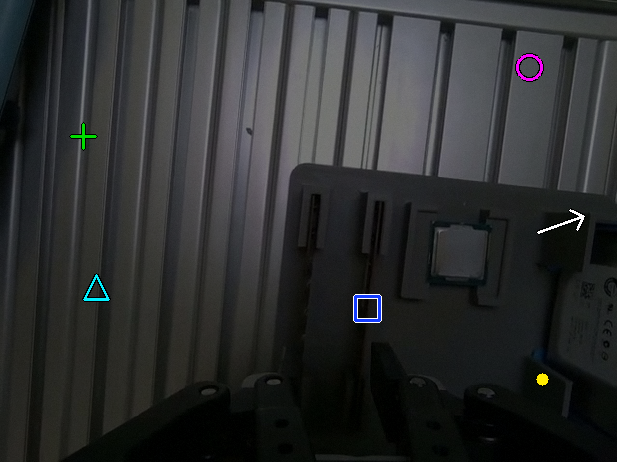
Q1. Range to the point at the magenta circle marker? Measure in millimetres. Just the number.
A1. 233

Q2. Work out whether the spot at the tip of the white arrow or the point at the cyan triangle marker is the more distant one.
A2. point at the cyan triangle marker

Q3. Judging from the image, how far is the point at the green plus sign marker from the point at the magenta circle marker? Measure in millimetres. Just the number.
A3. 279

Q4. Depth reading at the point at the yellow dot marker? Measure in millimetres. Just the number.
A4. 222

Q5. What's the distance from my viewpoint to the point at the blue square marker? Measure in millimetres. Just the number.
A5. 229

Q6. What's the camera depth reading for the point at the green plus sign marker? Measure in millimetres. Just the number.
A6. 232

